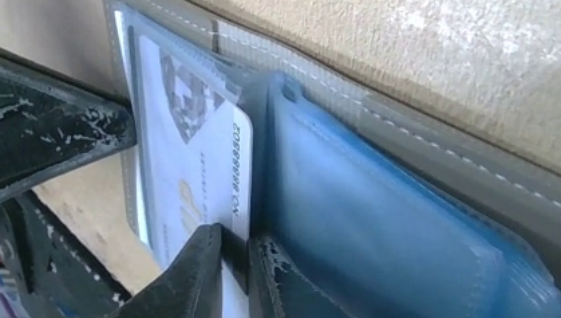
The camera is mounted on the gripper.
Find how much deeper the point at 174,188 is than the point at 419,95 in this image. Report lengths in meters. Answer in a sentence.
The point at 174,188 is farther by 0.060m.
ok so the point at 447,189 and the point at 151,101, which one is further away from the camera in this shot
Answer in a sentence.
The point at 151,101 sits farther back.
